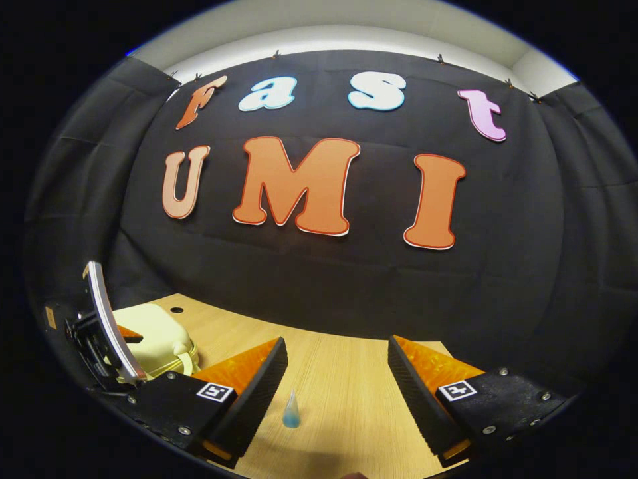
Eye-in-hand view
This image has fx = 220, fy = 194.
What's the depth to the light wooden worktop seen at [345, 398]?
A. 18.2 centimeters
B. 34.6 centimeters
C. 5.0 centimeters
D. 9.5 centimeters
B
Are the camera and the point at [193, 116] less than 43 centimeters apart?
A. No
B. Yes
A
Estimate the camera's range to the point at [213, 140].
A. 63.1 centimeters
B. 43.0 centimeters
A
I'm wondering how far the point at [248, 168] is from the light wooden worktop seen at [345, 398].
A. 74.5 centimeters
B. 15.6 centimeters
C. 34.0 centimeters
A
